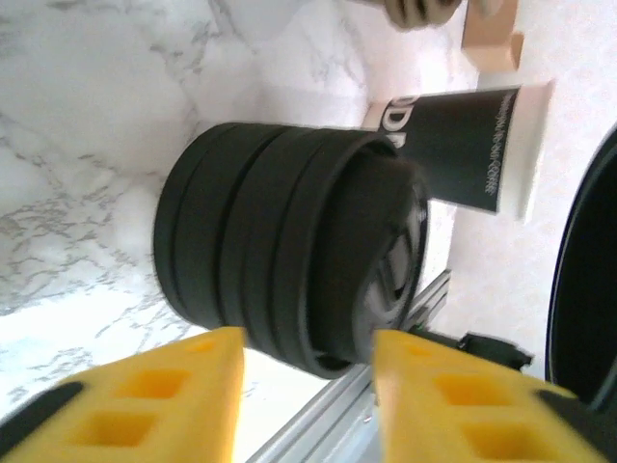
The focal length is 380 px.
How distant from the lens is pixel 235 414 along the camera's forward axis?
0.291 feet

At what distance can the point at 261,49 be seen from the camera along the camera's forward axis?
15.9cm

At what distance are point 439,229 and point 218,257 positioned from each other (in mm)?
515

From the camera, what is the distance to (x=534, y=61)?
2.152ft

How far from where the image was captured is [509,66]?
0.57 metres

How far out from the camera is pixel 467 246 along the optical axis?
74.0 cm

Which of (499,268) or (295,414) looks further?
(499,268)

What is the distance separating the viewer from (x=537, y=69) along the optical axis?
655 millimetres

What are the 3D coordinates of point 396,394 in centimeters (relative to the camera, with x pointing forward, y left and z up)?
(7.6, -1.8, -3.3)

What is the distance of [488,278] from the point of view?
0.73 m

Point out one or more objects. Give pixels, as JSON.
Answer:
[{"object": "dark band", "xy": [463, 149]}]

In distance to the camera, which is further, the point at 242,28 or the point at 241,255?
the point at 242,28

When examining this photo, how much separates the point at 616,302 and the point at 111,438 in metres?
0.14

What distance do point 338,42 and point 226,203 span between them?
0.473 feet

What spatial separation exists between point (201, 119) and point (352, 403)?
307mm

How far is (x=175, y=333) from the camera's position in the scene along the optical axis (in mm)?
145

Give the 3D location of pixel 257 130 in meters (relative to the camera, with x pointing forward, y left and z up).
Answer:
(0.131, 0.017, 0.034)

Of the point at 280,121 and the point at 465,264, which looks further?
the point at 465,264
